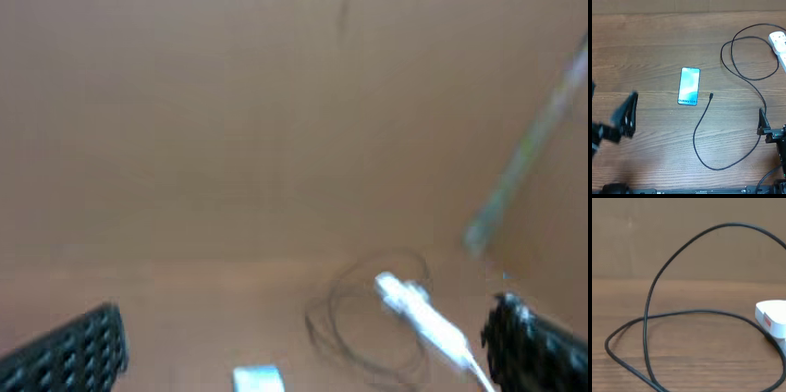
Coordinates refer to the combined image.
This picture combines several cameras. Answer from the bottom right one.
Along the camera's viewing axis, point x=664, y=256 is 0.624 m out.
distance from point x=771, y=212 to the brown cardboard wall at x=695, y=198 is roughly 0.145 m
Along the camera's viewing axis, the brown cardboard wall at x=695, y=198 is 0.569 m out.
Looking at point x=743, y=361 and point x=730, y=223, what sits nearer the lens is point x=743, y=361.
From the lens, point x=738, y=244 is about 0.598 m away.
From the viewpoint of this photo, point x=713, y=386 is 0.356 m away.
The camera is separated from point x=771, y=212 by 0.566 m.
